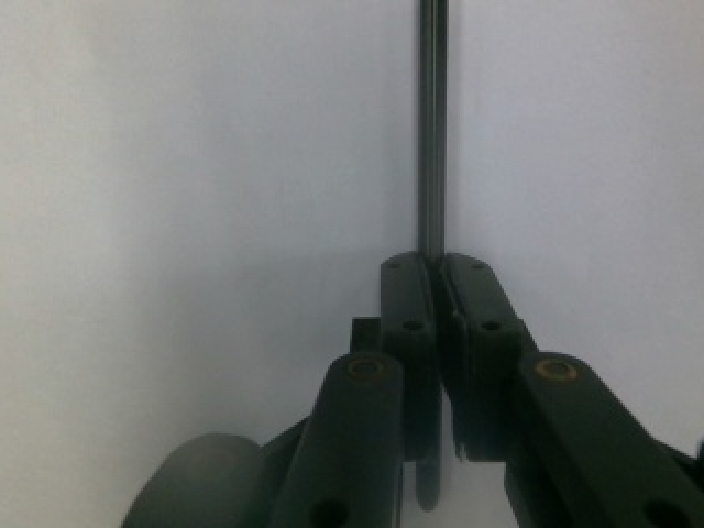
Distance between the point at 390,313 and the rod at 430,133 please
about 4.6cm
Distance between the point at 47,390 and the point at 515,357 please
about 11.2cm
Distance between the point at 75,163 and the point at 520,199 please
about 10.1cm
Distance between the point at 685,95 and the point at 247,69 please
about 9.6cm
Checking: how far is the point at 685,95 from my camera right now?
about 9.8cm
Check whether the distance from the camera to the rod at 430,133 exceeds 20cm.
no
